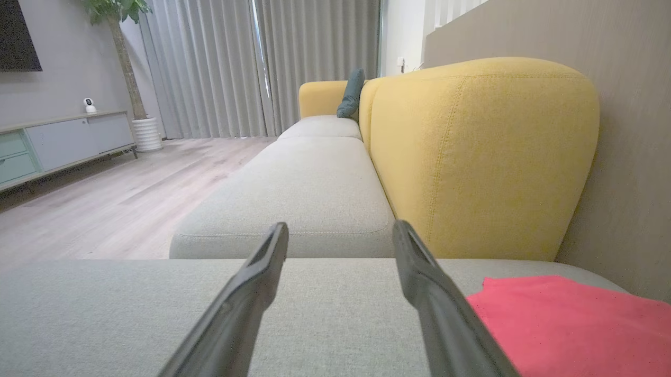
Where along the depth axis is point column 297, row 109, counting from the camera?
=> 12.2 feet.
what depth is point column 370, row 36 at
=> 11.0 feet.
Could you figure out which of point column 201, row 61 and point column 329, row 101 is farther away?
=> Point column 201, row 61.
